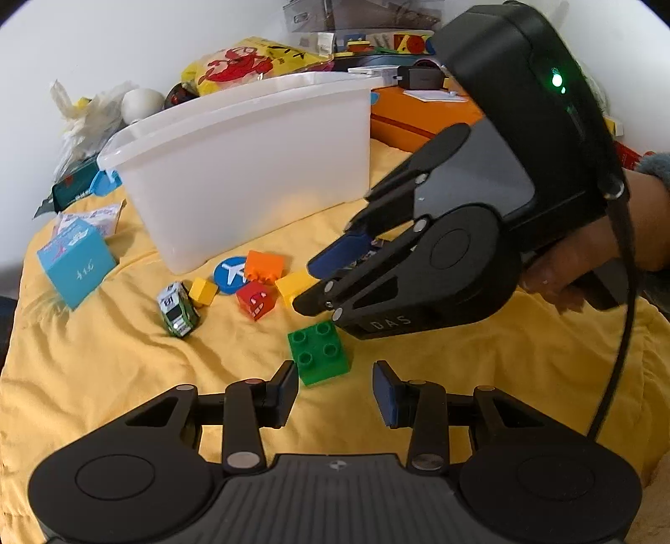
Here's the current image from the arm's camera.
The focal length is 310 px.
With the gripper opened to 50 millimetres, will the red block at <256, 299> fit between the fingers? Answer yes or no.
Yes

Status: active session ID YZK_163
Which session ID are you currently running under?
The active session ID is YZK_163.

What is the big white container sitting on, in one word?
Cloth

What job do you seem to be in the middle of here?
Picking up small toys

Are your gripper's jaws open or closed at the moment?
Open

